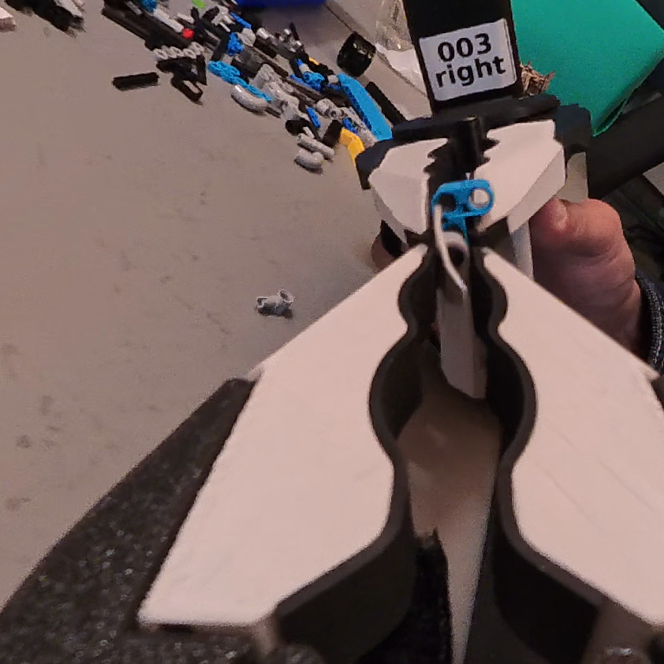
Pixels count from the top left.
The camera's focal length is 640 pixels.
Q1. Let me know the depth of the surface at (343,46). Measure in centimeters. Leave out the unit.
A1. 55.0

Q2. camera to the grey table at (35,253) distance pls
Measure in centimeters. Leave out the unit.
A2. 23.0

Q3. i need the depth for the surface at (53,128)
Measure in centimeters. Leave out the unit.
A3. 27.7

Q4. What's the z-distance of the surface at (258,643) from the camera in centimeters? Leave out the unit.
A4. 6.6

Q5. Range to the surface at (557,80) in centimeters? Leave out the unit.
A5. 129.9

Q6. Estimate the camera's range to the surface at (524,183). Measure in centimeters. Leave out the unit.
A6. 17.4

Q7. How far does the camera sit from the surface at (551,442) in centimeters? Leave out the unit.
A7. 8.0

